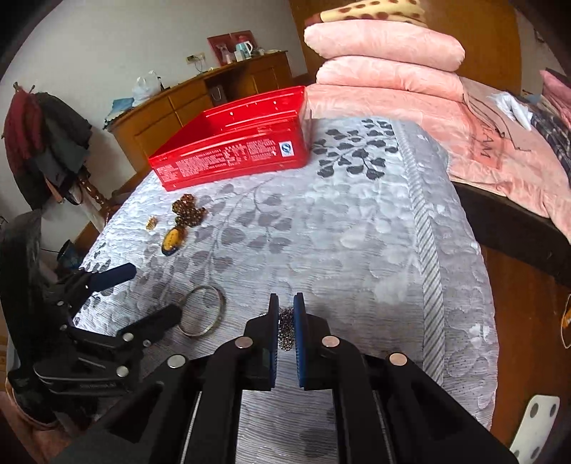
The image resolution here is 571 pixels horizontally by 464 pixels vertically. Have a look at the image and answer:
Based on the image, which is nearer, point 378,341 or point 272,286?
point 378,341

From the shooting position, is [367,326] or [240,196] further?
[240,196]

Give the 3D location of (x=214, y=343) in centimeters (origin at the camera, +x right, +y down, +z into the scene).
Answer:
(-5.4, 7.7, 14.9)

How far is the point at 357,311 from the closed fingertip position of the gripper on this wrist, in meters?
0.05

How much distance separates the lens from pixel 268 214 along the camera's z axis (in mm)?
227

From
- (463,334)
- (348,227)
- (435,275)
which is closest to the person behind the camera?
(463,334)

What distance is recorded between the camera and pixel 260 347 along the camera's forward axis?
0.244ft

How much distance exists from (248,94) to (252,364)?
8.321ft

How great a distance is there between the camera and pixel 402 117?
1.715 feet

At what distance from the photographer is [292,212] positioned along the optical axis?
0.724 ft

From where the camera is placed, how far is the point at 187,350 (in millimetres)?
149

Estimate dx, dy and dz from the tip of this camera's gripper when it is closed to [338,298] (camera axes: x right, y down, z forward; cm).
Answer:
(3.7, 0.3, 2.2)

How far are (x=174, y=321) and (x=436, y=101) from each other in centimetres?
93.0

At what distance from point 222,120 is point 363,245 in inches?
17.11

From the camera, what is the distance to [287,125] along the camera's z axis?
0.23m

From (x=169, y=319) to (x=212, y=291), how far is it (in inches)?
2.13

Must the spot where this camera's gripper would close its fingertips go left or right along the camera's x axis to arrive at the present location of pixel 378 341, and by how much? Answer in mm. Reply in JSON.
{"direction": "right", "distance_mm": 59}

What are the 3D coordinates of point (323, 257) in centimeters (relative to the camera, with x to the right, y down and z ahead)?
(3.1, 1.1, 17.7)

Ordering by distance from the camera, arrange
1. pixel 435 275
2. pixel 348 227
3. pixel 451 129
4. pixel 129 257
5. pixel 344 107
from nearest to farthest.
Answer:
pixel 435 275
pixel 348 227
pixel 129 257
pixel 451 129
pixel 344 107

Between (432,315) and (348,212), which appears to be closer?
(432,315)

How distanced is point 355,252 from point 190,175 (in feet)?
0.85

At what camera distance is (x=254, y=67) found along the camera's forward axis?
175.2 cm

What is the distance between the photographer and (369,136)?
29.2 centimetres

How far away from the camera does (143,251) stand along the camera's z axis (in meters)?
0.24

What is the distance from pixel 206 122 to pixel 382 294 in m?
0.49

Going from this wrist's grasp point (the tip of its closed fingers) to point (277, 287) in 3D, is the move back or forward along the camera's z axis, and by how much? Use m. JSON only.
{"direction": "forward", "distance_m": 0.040}

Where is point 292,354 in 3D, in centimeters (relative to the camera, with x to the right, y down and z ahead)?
(0.5, 7.4, 13.2)
